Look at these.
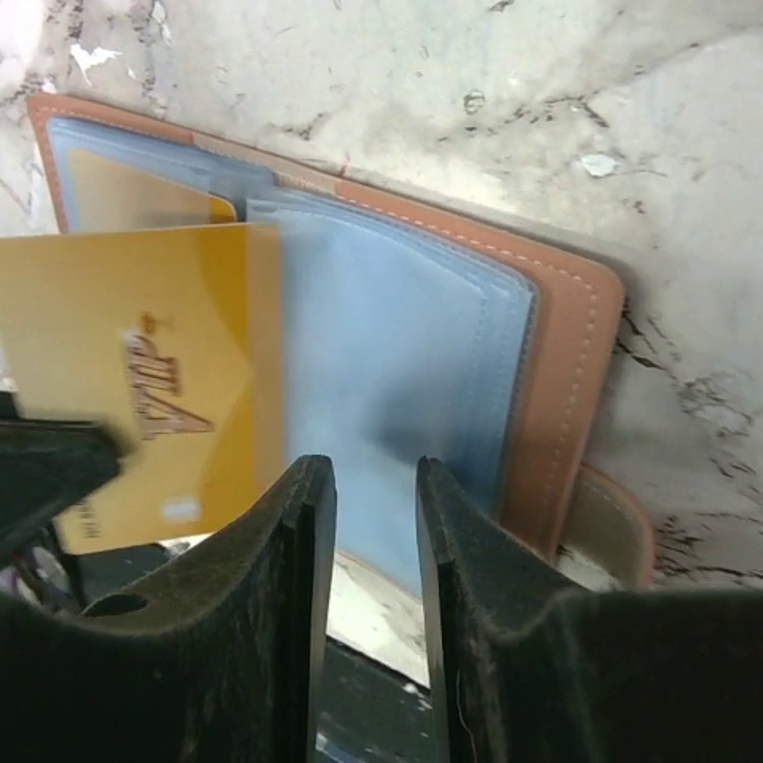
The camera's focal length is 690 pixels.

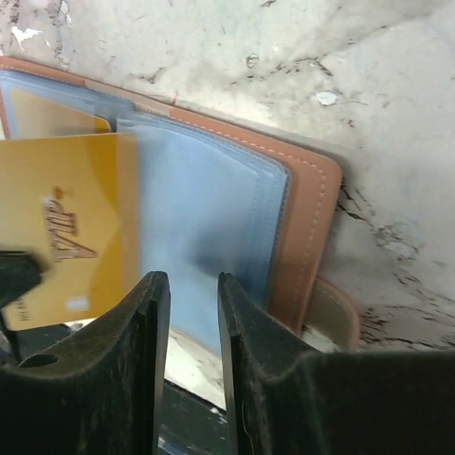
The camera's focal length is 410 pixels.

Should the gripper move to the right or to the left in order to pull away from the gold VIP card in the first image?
right
